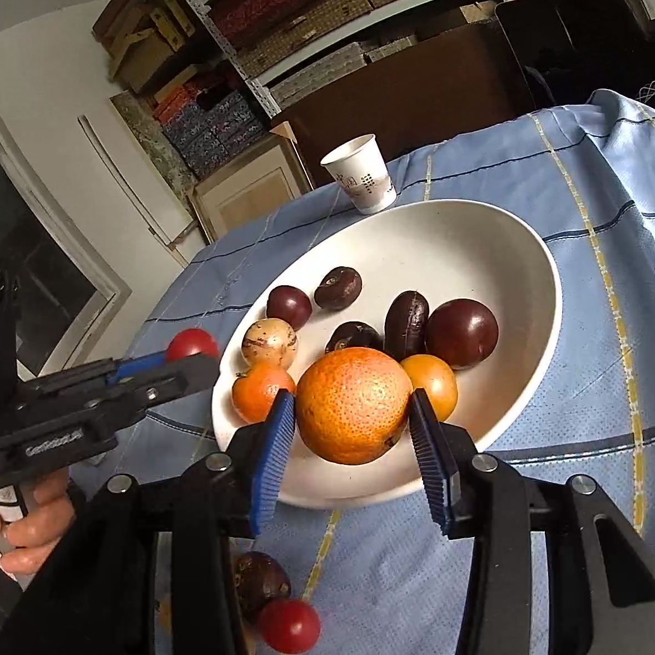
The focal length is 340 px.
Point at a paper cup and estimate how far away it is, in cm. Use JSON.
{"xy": [355, 164], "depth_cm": 36.3}
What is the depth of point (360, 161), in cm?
36.1
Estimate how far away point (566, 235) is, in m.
0.222
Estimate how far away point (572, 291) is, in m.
0.189
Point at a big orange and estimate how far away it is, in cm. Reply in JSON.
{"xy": [352, 395], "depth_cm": 11.7}
